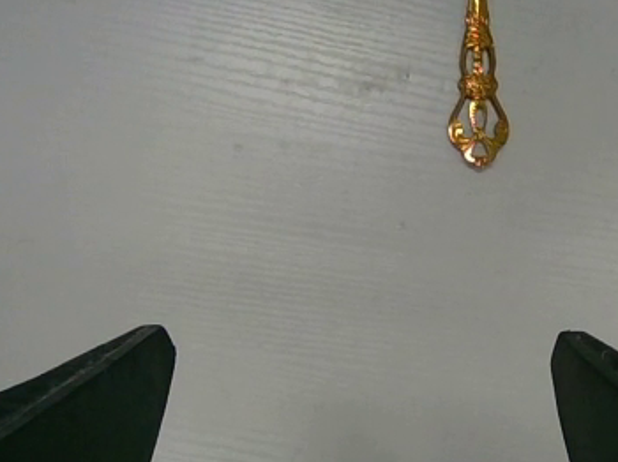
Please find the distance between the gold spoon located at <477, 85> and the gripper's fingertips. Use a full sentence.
The Euclidean distance from the gripper fingertips to the gold spoon located at <477, 85> is 17.2 centimeters.
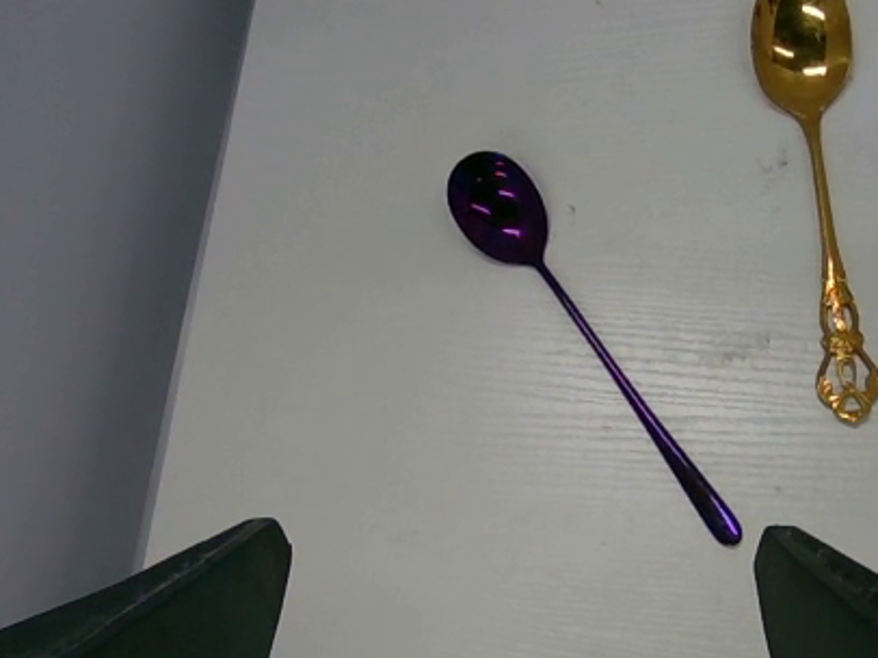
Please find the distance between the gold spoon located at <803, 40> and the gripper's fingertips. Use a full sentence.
The Euclidean distance from the gripper fingertips to the gold spoon located at <803, 40> is 29.9 centimeters.
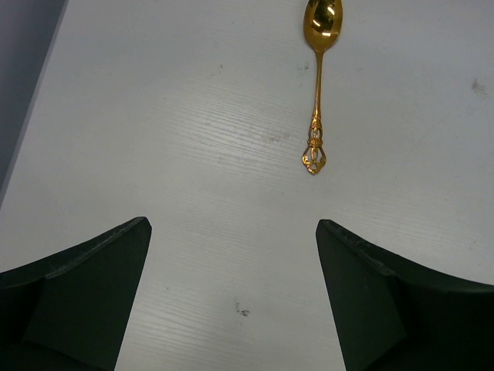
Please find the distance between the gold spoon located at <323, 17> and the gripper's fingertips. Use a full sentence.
The Euclidean distance from the gripper fingertips to the gold spoon located at <323, 17> is 27.6 centimeters.
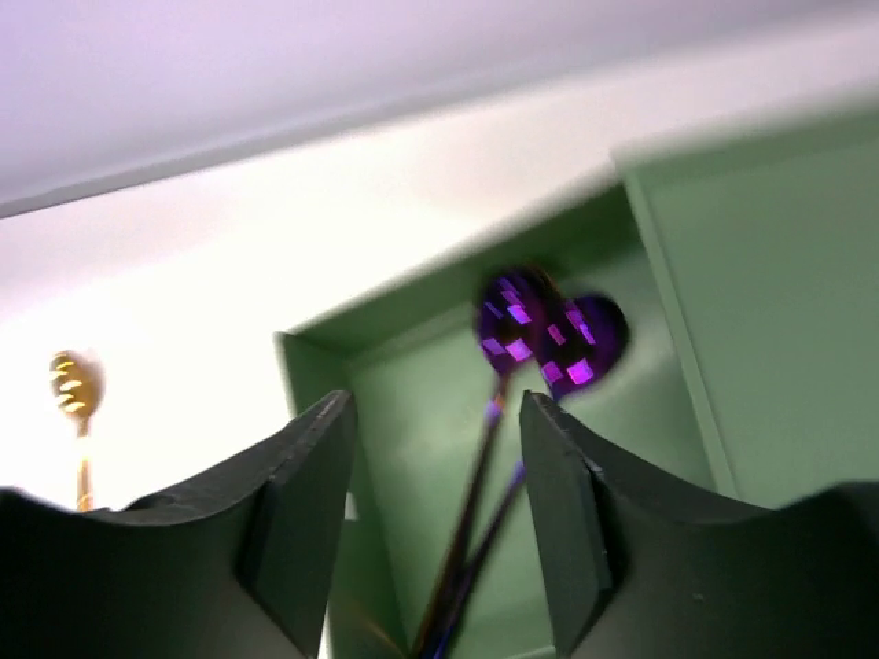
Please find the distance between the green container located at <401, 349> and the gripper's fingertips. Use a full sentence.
The Euclidean distance from the gripper fingertips to the green container located at <401, 349> is 18.6 centimeters.
